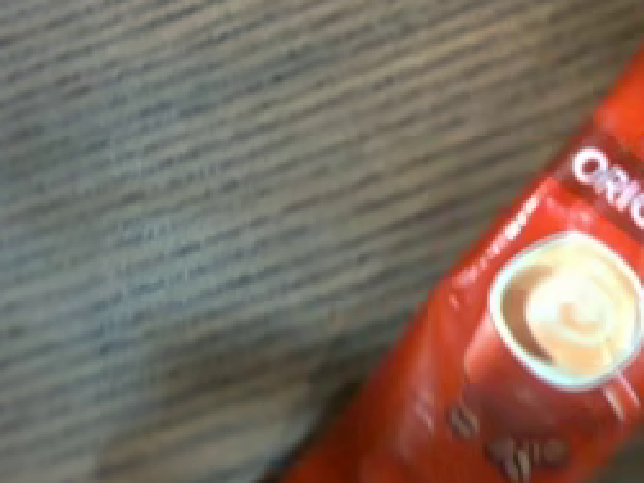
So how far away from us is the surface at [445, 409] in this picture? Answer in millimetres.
94 mm
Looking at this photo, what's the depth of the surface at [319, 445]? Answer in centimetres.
10.3 cm
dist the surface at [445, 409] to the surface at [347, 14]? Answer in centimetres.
4.9 cm
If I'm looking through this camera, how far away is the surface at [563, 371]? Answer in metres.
0.091 m
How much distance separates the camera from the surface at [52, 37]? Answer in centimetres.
10.9 cm
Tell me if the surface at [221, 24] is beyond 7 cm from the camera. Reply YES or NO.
YES
